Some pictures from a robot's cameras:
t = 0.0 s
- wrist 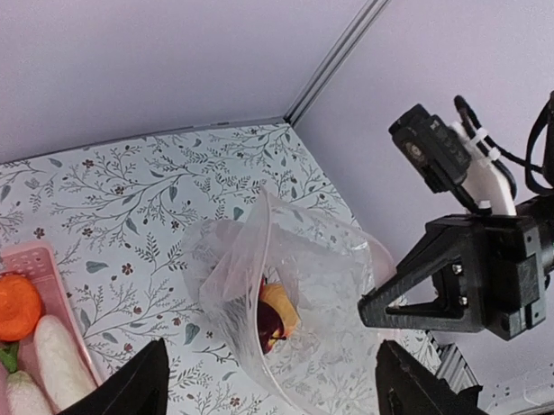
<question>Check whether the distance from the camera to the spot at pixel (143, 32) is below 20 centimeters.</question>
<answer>no</answer>
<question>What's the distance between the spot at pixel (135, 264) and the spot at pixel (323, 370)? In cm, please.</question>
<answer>33.5 centimeters or so.</answer>
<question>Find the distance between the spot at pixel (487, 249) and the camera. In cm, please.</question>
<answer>Approximately 14.9 centimeters.</answer>
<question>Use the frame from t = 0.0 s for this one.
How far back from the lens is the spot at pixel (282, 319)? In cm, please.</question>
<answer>That's 38.5 centimeters.</answer>
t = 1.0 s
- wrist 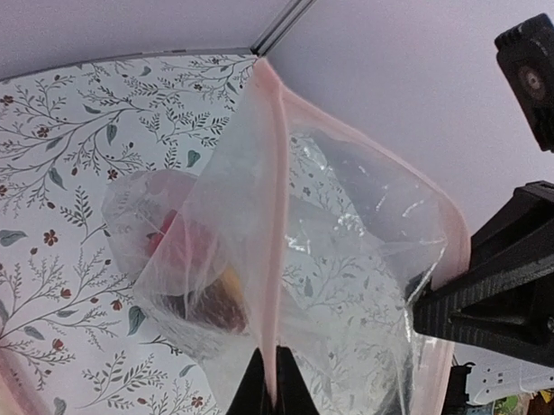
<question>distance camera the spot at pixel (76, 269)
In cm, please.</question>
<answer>Looks like 26.6 centimeters.</answer>
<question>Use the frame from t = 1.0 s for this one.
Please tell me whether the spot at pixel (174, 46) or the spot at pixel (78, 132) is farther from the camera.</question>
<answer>The spot at pixel (174, 46) sits farther back.</answer>
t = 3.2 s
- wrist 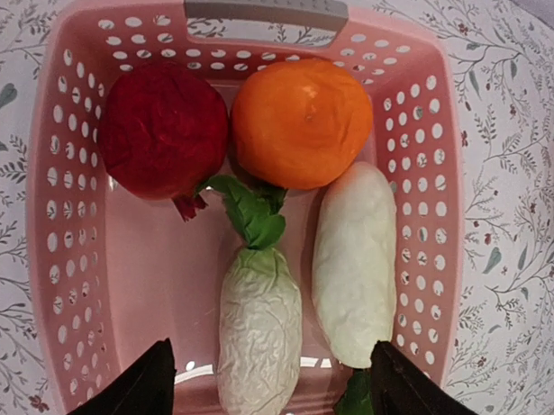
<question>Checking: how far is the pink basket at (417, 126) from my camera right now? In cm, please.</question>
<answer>That's 16.8 centimeters.</answer>
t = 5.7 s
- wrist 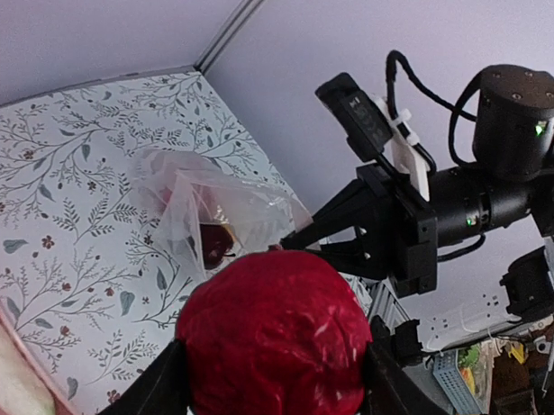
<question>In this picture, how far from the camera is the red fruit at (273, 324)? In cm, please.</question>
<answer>Maybe 7.6 centimeters.</answer>
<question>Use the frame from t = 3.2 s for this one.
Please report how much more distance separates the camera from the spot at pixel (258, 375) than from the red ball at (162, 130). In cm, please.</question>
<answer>3.1 centimeters, approximately.</answer>
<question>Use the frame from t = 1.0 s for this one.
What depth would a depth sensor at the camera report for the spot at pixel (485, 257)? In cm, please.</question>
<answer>Roughly 10.8 centimeters from the viewpoint.</answer>
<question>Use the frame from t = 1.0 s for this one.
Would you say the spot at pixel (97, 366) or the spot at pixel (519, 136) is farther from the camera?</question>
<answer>Farther: the spot at pixel (519, 136)</answer>
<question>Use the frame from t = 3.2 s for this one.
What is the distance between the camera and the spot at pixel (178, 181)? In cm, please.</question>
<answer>13.6 centimeters, roughly.</answer>
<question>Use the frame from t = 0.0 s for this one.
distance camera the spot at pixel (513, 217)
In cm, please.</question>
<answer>Looks like 14.1 centimeters.</answer>
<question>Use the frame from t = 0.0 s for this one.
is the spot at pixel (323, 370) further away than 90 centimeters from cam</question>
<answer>no</answer>
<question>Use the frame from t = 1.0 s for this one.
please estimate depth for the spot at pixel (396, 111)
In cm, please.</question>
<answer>It's 52.7 centimeters away.</answer>
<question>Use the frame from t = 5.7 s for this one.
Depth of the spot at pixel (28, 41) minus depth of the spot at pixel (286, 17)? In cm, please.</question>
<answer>That's about -30.1 centimeters.</answer>
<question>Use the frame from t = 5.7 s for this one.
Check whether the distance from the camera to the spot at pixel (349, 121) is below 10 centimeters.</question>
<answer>no</answer>
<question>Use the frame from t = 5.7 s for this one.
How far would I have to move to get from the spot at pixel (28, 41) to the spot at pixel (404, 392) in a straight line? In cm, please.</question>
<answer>~51.4 centimeters</answer>
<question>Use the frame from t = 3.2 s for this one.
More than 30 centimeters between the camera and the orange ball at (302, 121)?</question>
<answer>no</answer>
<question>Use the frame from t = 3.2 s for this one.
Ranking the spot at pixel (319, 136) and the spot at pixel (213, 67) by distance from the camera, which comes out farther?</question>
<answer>The spot at pixel (213, 67) lies farther out.</answer>
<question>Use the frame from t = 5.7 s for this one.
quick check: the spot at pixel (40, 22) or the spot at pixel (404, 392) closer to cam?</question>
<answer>The spot at pixel (404, 392) is nearer the lens.</answer>
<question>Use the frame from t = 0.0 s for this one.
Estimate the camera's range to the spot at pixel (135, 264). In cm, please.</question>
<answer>About 39.9 centimeters from the camera.</answer>
